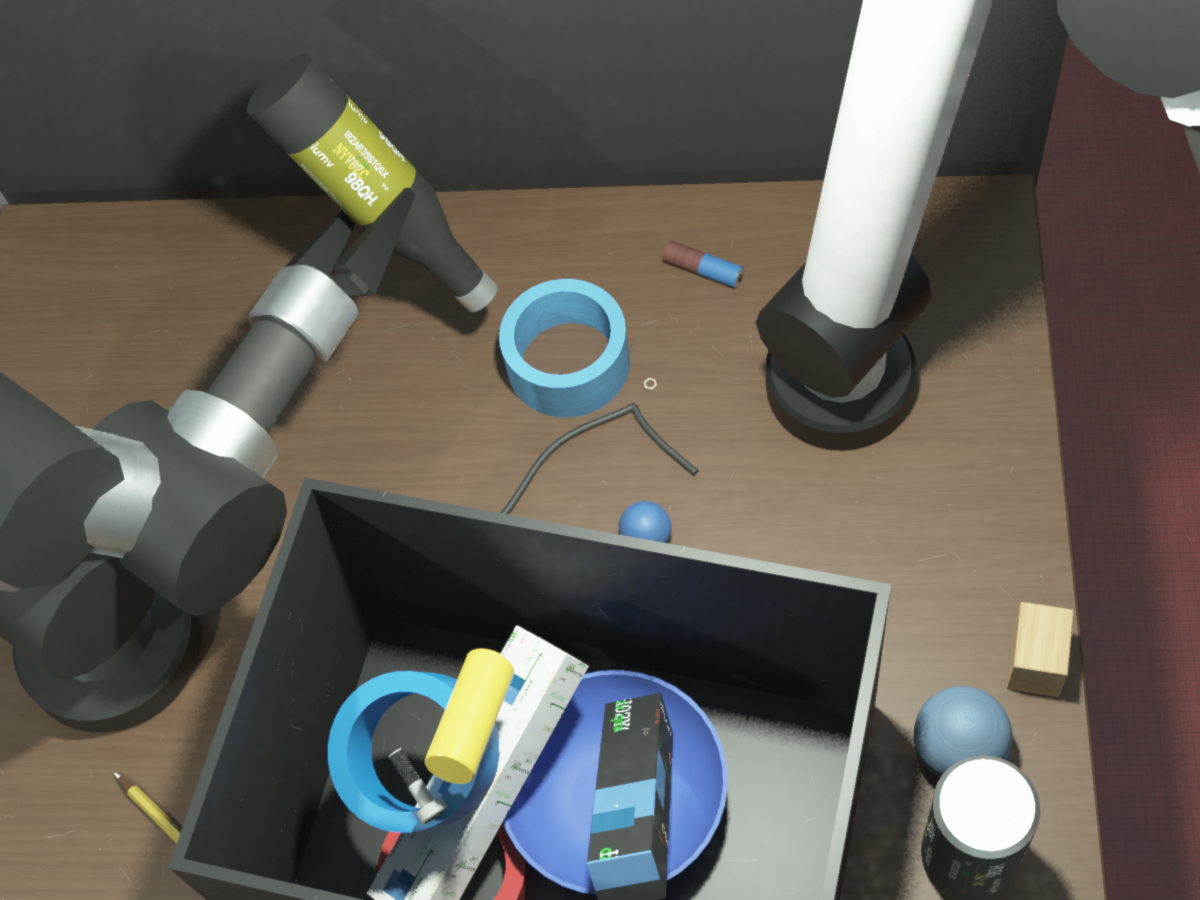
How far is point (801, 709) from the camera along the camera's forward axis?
50.39 inches

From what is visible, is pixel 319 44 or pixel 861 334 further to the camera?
pixel 319 44

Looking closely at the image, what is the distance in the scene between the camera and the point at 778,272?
1.455 meters

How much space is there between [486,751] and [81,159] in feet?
2.296

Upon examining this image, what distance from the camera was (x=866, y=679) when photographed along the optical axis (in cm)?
105.9

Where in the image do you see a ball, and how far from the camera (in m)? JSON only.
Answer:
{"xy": [961, 728], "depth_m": 1.198}

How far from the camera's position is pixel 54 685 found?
4.287ft

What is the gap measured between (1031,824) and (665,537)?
35.2 centimetres

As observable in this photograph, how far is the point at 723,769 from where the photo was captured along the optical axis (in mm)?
1217

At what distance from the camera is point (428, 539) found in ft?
3.876

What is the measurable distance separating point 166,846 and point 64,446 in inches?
13.59

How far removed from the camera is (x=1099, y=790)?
1.916 meters

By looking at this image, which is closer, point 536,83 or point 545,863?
point 545,863

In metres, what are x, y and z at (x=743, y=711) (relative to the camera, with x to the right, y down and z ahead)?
(0.103, 0.188, 1.283)

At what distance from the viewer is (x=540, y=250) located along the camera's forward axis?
148.7 centimetres

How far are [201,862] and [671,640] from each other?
1.157ft

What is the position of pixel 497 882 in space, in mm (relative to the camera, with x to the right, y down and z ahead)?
(-71, 300, 1242)

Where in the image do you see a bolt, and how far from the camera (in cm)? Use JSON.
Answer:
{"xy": [418, 789], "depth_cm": 112.1}

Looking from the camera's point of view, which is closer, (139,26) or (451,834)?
(451,834)
